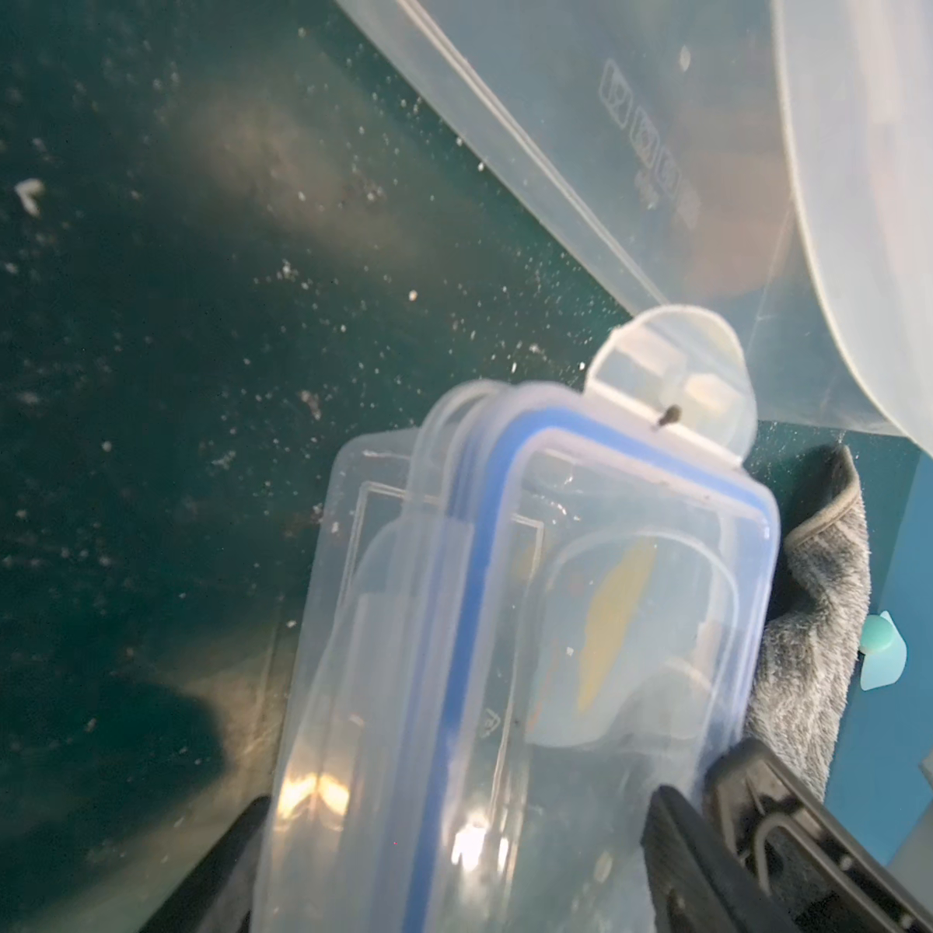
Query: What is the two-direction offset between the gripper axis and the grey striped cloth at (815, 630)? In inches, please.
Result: 7.1 in right, 3.3 in down
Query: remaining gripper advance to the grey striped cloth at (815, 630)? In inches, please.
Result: about 5.8 in
